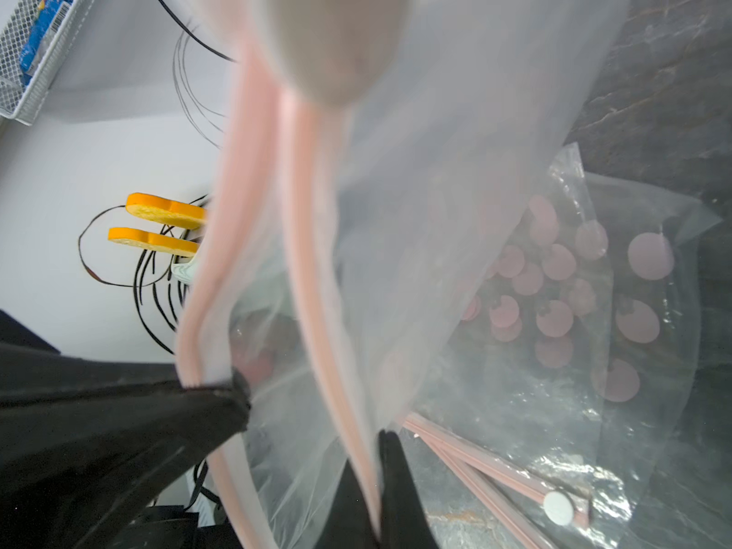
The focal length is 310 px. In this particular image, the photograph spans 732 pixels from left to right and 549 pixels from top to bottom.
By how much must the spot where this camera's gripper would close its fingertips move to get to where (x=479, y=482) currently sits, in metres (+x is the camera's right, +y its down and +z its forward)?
(0.078, 0.090, 0.123)

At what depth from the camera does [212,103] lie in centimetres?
49.4

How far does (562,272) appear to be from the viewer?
22.1 cm

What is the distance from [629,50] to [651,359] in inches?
9.74

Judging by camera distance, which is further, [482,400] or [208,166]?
[208,166]

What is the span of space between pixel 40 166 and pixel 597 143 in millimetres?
627

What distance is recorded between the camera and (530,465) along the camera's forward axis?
0.660 feet

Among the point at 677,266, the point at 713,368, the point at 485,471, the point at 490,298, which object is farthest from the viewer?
the point at 490,298

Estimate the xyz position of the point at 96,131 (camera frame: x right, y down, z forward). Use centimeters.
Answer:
(-36.5, -18.1, 42.6)

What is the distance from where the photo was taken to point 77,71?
40.3 centimetres

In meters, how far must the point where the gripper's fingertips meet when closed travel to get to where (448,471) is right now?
0.180

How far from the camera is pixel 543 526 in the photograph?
0.611ft

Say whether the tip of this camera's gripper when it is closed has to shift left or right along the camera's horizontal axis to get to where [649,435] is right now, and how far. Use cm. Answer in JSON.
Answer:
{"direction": "right", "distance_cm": 15.6}

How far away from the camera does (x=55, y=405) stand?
6.6cm

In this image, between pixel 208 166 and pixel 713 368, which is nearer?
pixel 713 368

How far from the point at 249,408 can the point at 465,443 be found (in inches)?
8.00

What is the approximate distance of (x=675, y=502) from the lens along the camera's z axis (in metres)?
0.154

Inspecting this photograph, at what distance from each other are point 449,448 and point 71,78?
1.941ft

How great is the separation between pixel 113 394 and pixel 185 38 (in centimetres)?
55.9

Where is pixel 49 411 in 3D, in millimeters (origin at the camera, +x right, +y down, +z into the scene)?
(-65, 26, 65)

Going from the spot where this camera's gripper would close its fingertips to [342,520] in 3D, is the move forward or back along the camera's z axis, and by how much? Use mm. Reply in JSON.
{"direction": "back", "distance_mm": 33}

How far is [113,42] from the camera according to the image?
0.416 meters

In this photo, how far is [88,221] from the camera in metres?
0.443

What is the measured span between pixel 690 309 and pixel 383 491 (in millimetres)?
213

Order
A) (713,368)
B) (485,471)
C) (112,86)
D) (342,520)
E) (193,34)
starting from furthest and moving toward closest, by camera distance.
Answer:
(193,34) → (112,86) → (485,471) → (713,368) → (342,520)

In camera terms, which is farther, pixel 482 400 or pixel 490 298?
pixel 490 298

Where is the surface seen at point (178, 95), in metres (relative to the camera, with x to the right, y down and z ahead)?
(-0.281, -0.251, 0.468)
